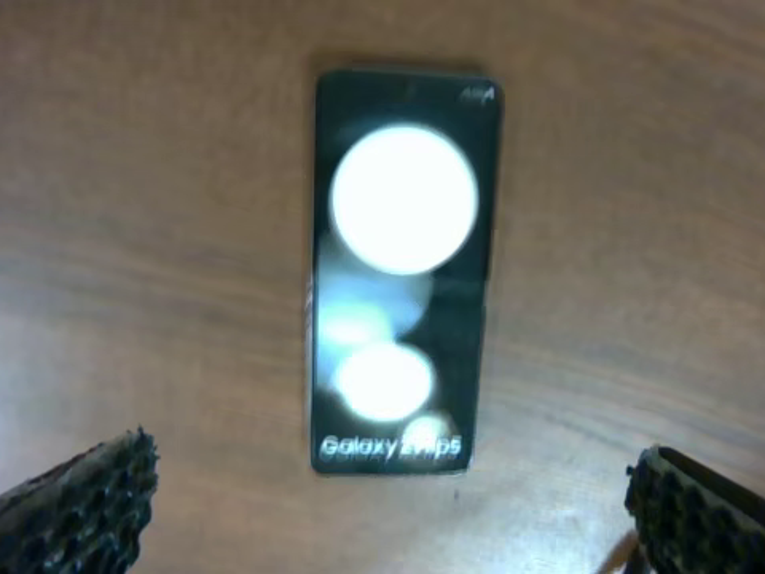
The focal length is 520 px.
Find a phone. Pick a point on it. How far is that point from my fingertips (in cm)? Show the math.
Where the fingertips would meet: pixel (399, 471), depth ≈ 9.5 cm
Phone: pixel (402, 273), depth ≈ 21.2 cm
Forward = object depth - fingertip depth = 21.2 - 9.5 = 11.7 cm
Right of the fingertips ≈ 0.0 cm
Down from the fingertips ≈ -4.0 cm
Distance = sqrt(forward^2 + right^2 + down^2) = sqrt(11.7^2 + 0.0^2 + (-4.0)^2) = 12.4 cm
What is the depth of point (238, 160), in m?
0.20
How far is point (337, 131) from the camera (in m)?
0.20
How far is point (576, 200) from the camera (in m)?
0.22
